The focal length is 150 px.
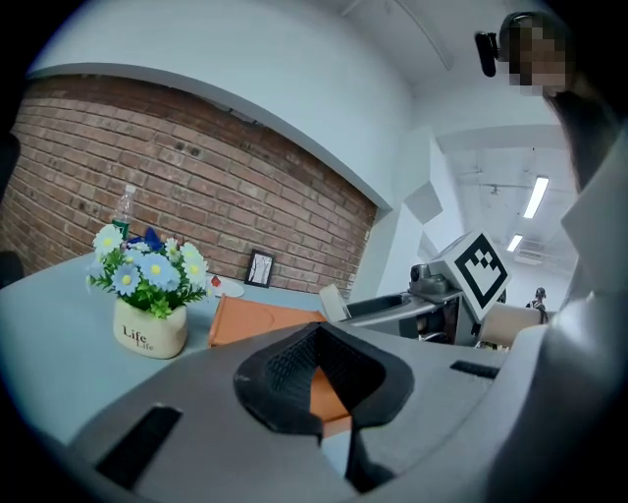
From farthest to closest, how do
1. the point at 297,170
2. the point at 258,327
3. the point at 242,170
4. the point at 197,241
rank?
1. the point at 297,170
2. the point at 242,170
3. the point at 197,241
4. the point at 258,327

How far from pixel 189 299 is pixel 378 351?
251 millimetres

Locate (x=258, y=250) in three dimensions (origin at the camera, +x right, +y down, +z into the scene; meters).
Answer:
(-0.252, -0.006, 0.633)

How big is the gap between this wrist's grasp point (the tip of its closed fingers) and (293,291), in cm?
66.4

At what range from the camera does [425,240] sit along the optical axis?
1.326 m

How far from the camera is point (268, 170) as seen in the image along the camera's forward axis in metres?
0.595

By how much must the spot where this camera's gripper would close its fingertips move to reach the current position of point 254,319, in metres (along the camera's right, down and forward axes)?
(-0.122, 0.075, 0.143)

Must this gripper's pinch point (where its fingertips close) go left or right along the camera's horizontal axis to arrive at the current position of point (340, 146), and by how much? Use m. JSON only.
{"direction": "right", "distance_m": 0.108}

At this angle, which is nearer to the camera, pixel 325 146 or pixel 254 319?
pixel 254 319

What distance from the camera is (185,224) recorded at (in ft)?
1.513

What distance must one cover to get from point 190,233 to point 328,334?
2.091 feet

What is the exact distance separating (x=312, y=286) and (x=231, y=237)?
1.608 ft

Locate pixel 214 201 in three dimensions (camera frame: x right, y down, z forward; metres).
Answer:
(-0.399, -0.196, 0.506)

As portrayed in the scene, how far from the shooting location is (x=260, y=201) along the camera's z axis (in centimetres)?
60.4

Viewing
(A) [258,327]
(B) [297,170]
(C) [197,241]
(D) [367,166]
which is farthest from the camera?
(D) [367,166]

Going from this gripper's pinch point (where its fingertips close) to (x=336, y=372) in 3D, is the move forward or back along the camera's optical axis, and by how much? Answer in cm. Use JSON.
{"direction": "back", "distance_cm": 3.1}

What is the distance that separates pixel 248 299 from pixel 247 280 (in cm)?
14.3

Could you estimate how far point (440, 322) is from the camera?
112 mm

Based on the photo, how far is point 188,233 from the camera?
472 millimetres

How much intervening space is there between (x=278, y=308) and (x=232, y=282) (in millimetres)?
303

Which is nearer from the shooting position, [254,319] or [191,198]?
[254,319]

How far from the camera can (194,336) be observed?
213mm

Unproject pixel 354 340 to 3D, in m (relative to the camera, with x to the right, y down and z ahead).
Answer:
(0.022, 0.050, 0.075)

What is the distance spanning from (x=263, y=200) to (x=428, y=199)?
1.041 meters

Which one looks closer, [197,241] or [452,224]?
[197,241]

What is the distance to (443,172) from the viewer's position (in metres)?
0.877

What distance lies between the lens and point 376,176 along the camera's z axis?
2.546 feet
